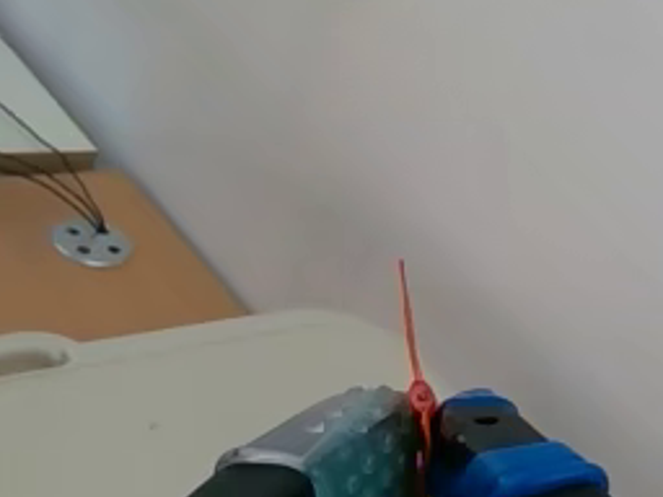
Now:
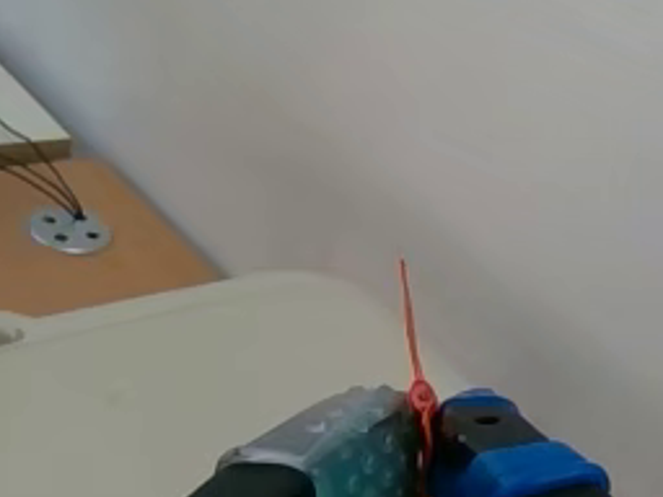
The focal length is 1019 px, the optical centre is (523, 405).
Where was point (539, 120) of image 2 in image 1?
[565, 180]
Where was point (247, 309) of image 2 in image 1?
[277, 345]
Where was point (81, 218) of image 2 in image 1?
[103, 231]
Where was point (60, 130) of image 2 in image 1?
[87, 142]
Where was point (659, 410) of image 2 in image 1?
[659, 464]
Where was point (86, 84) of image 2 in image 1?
[117, 99]
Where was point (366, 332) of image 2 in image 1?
[388, 374]
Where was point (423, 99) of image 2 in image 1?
[453, 149]
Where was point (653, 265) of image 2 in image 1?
out of view
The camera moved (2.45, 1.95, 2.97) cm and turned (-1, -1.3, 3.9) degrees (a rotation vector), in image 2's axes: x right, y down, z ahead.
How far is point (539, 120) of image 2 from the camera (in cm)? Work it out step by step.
In image 1: (565, 180)
Lens distortion: small
With the camera's turn undone = (565, 180) rotated by (1, 1.3, -3.9) degrees = (572, 158)
Parallax in y = 158 - 120 = 38 px
Pixels from centre = 158 - 405 = -247 px
Depth = (focal length * move down - pixels from centre * move ahead) / parallax = (1019 * 1.95 - (-247) * 2.97) / 38 = (1987.05 - (-733.59)) / 38 = 2720.64 / 38 = 71.6 cm
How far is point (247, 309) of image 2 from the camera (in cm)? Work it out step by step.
In image 1: (277, 345)
Lens distortion: small
With the camera's turn undone = (277, 345) rotated by (1, 1.3, -3.9) degrees = (297, 344)
Parallax in x = 297 - 247 = 50 px
Pixels from centre = 297 - 523 = -226 px
Depth = (focal length * move right - pixels from centre * move ahead) / parallax = (1019 * 2.45 - (-226) * 2.97) / 50 = (2496.55 - (-671.22)) / 50 = 3167.77 / 50 = 63.4 cm
